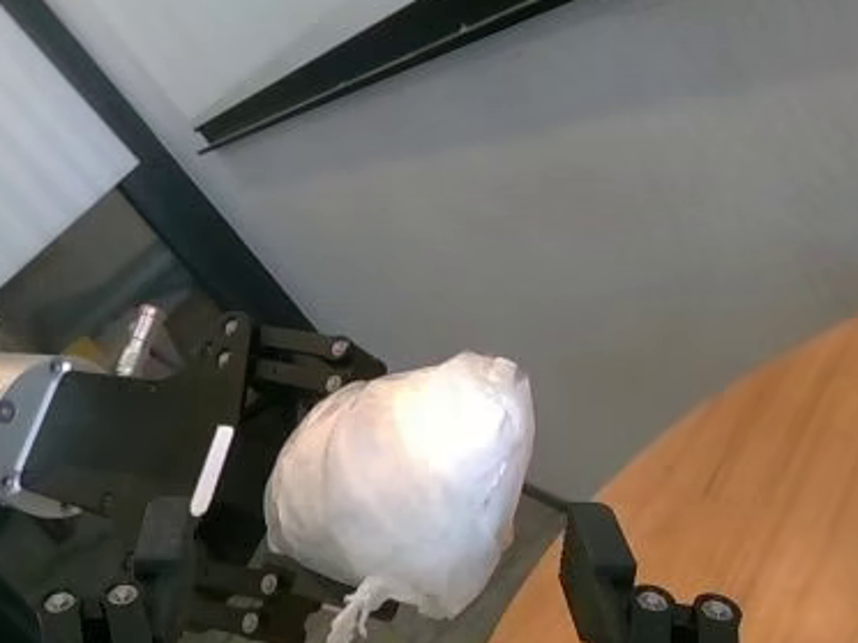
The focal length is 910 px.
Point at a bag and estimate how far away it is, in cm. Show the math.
Location: (409, 471)
Edges: (371, 381), (449, 617)
Span in the image = √((449 − 371)² + (617 − 381)²) = 249 px
Actual span ≈ 4.7 cm
Depth = focal length × actual span ÷ span in the image = 910 × 4.7 ÷ 249 = 17.2 cm
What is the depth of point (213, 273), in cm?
240.6
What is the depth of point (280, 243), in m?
2.147
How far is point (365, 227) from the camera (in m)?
1.572
